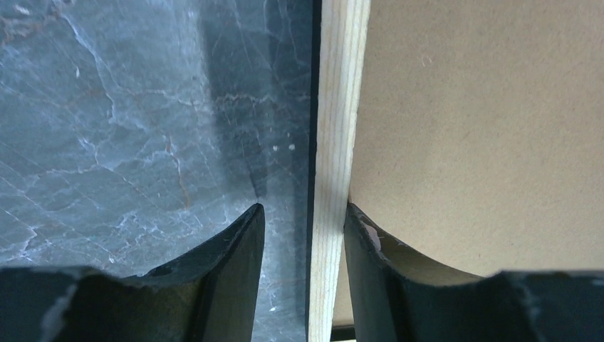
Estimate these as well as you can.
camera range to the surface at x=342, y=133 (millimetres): 124
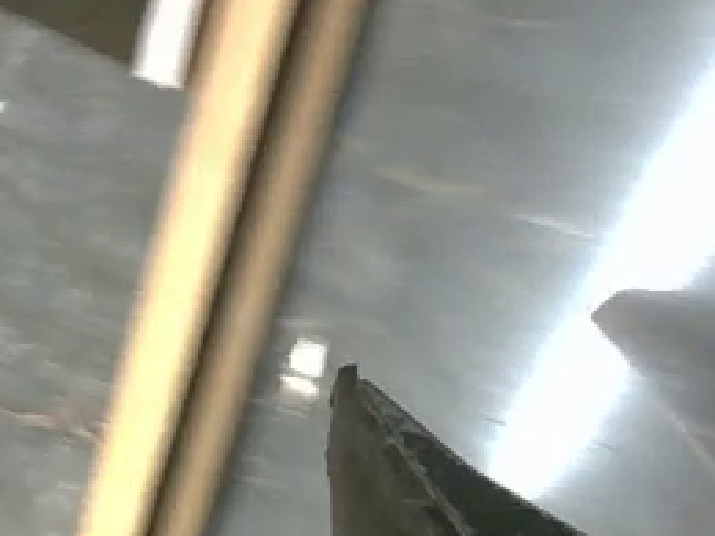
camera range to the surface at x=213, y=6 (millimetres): 248
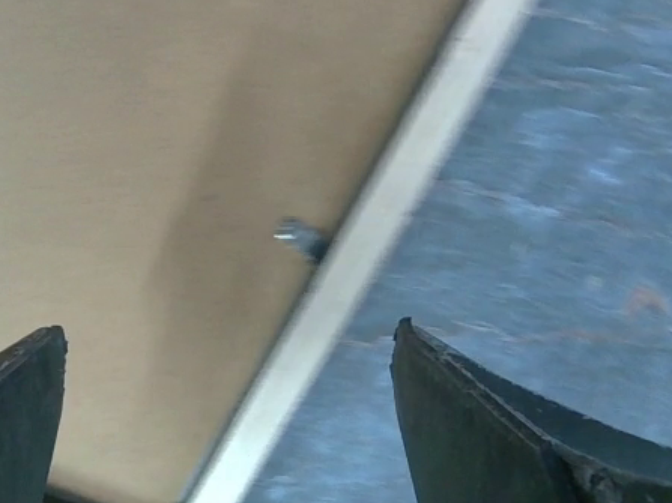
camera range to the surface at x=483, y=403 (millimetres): 100
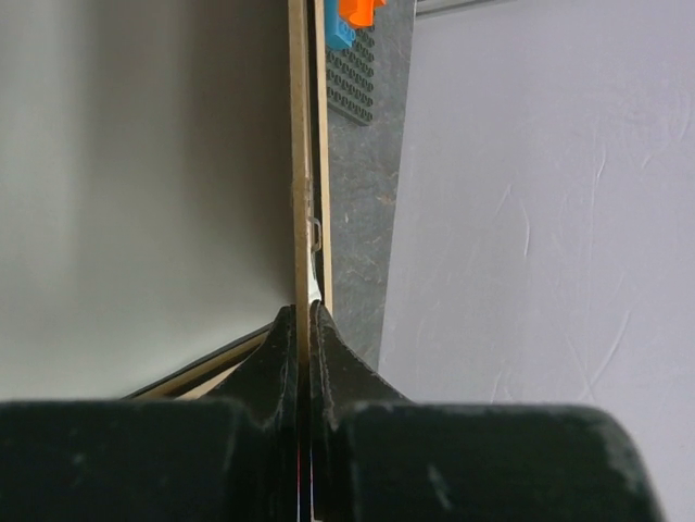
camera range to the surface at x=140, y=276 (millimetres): 251
